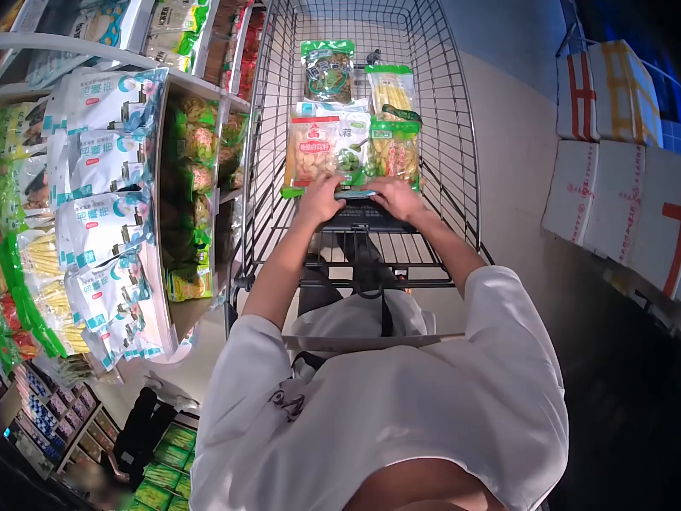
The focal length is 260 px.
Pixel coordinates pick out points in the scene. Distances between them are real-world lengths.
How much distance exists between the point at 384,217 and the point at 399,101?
370 mm

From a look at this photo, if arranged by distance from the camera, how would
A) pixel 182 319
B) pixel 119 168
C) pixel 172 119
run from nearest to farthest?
pixel 119 168 < pixel 172 119 < pixel 182 319

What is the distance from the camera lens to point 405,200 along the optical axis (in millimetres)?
491

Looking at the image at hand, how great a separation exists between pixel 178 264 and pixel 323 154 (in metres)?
0.650

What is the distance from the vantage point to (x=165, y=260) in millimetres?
792

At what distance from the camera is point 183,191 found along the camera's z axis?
73.0 cm

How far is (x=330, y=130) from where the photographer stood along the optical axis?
617 mm

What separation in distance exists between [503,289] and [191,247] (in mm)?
932

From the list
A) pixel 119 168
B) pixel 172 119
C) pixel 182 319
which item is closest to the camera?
pixel 119 168

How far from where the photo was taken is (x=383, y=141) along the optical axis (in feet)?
2.142

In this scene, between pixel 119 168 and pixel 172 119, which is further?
pixel 172 119

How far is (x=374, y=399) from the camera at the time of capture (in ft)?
0.774

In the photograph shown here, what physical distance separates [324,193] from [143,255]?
0.511 metres

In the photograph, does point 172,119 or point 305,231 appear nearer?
point 305,231

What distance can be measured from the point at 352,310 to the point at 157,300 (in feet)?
1.758

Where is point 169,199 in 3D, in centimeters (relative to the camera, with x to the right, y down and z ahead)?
(-55.4, -18.7, 70.5)

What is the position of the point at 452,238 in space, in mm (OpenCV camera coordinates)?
(195, -30, 423)

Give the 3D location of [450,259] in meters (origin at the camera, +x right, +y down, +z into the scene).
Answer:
(0.188, 0.006, 0.417)

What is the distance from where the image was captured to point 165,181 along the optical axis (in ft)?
2.185

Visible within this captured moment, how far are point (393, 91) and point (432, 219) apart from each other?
0.458 metres

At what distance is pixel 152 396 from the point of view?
5.990 feet

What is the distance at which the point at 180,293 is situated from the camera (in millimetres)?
853

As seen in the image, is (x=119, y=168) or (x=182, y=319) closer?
(x=119, y=168)
